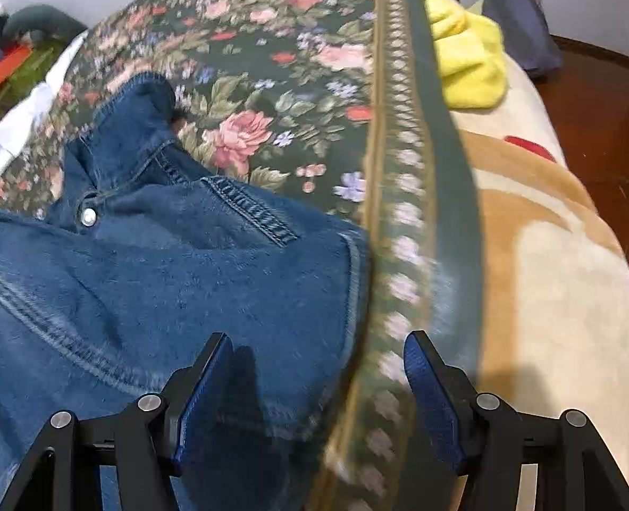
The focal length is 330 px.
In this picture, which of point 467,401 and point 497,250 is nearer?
point 467,401

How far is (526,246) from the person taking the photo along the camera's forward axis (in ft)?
0.46

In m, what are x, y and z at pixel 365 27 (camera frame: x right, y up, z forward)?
(0.055, 0.250, 0.292)

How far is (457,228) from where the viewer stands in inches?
5.95

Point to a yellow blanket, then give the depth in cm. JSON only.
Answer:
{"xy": [469, 51], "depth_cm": 25.7}

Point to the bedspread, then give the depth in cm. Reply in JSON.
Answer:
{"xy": [260, 51], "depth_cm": 26.3}

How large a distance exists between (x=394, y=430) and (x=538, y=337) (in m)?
0.08

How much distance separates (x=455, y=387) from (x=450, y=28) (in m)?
0.35

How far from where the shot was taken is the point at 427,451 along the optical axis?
12.1cm

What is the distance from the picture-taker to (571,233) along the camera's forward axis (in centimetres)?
15.1

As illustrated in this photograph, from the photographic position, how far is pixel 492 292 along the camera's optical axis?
0.444ft

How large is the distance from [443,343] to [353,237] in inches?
2.52

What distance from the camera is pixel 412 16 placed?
283 mm

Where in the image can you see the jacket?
[128, 275]

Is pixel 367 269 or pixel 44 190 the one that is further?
pixel 44 190

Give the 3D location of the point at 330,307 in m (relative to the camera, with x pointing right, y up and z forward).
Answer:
(0.007, -0.022, 0.137)

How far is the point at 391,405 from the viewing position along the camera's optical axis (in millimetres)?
135

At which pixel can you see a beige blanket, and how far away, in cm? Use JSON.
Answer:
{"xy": [553, 265], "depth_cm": 13.7}

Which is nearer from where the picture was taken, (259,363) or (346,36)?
(259,363)

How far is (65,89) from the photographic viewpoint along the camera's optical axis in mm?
446

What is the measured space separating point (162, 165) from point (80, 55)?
64.3 centimetres
